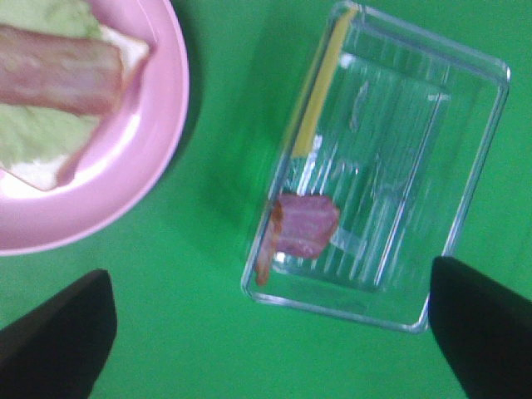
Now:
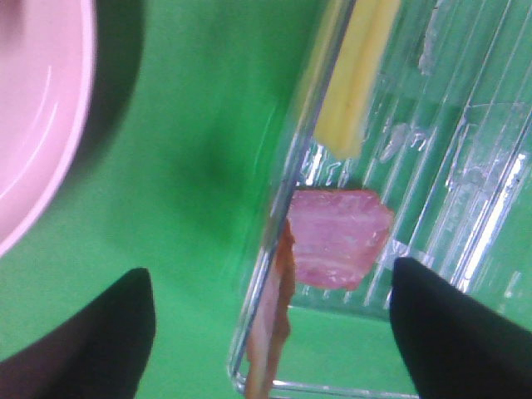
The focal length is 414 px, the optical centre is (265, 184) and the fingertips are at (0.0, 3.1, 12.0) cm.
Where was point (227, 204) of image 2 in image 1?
[239, 202]
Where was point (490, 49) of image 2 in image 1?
[390, 119]
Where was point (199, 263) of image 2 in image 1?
[220, 238]
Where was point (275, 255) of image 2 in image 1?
[272, 214]
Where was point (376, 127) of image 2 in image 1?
[328, 159]
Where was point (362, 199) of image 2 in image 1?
[320, 200]
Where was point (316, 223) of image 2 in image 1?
[293, 215]
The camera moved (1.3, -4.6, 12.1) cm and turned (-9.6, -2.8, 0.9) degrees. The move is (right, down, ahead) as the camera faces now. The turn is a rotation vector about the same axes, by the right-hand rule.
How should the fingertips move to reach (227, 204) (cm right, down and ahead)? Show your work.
Same point in image 1: (239, 202)
Lens distortion: small
With the camera's turn undone = (239, 202) rotated by (9.6, 2.8, -0.9) degrees = (259, 133)
Shift in y = 133 - 204 = -71 px
Pixels from centre = 133 - 184 = -51 px
Depth = (focal length * move down - pixels from centre * move ahead) / shift = (414 * (-4.6) - (-51) * 12.1) / (-71) = (-1904.4 - (-617.1)) / (-71) = -1287.3 / (-71) = 18.1 cm
Right of the camera = (x - centre x) * depth / focal length = (227 - 265) * 18.1 / 414 = -1.7 cm
Down from the camera = (y - centre y) * depth / focal length = (204 - 184) * 18.1 / 414 = 0.9 cm
From the fingertips = (right, down, depth) - fingertips = (-1.7, 0.9, 18.1) - (0.0, 3.1, 12.0) = (-1.7, -2.2, 6.1) cm
Between the fingers? no
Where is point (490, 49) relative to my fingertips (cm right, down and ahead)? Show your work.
Same point in image 1: (390, 119)
Lens distortion: small
With the camera's turn undone = (390, 119) rotated by (9.6, 2.8, -0.9) degrees = (417, 41)
Shift in x = 417 - 490 = -73 px
Pixels from centre = 417 - 265 = 152 px
Depth = (focal length * move right - pixels from centre * move ahead) / shift = (414 * 1.3 - 152 * 12.1) / (-73) = (538.2 - 1839.2) / (-73) = -1301 / (-73) = 17.8 cm
Right of the camera ≈ 9.5 cm
Down from the camera ≈ -5.7 cm
From the fingertips = (right, down, depth) - fingertips = (9.5, -5.7, 17.8) - (0.0, 3.1, 12.0) = (9.5, -8.8, 5.8) cm
Between the fingers? no
